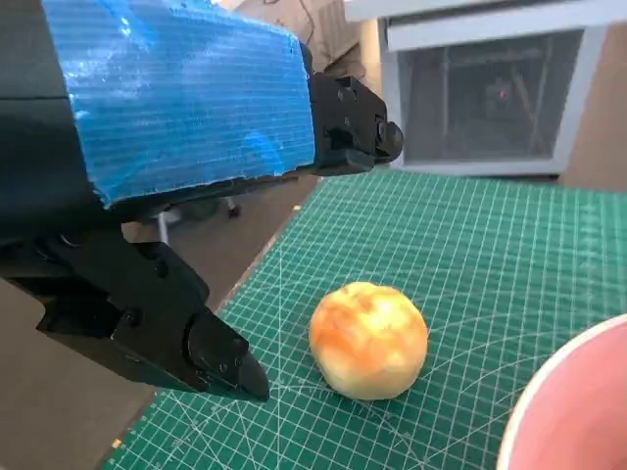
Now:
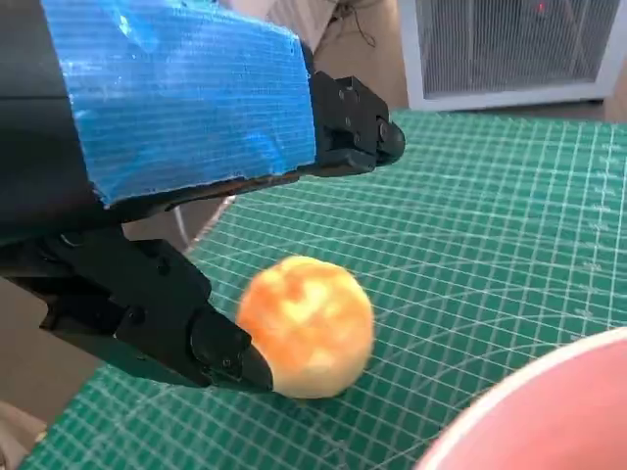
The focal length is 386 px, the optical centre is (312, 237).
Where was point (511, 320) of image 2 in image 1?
[532, 336]
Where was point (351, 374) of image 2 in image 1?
[411, 378]
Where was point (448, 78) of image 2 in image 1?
[425, 149]
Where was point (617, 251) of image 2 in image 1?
[605, 284]
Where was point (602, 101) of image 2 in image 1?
[558, 176]
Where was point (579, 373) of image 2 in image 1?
[612, 342]
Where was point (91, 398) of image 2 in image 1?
[164, 407]
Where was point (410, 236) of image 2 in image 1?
[441, 271]
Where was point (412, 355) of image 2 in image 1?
[457, 364]
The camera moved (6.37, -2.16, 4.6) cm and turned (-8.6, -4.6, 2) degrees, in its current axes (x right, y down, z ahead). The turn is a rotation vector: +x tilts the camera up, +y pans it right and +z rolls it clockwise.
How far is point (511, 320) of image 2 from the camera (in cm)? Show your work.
Same point in image 1: (532, 336)
Lens distortion: small
Corrected for the turn = (532, 336) rotated by (8.6, 4.6, -2) degrees = (571, 271)
Parallax in x = 571 - 511 = 60 px
Pixels from centre = 571 - 312 = 259 px
Depth = (focal length · move right - pixels from centre · move ahead) / parallax = (386 · 6.37 - 259 · 4.6) / 60 = (2458.82 - 1191.4) / 60 = 1267.42 / 60 = 21.1 cm
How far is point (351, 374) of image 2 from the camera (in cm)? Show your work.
Same point in image 1: (411, 378)
Lens distortion: small
Corrected for the turn = (411, 378) rotated by (8.6, 4.6, -2) degrees = (444, 314)
Parallax in x = 444 - 351 = 93 px
Pixels from centre = 444 - 312 = 132 px
Depth = (focal length · move right - pixels from centre · move ahead) / parallax = (386 · 6.37 - 132 · 4.6) / 93 = (2458.82 - 607.2) / 93 = 1851.62 / 93 = 19.9 cm
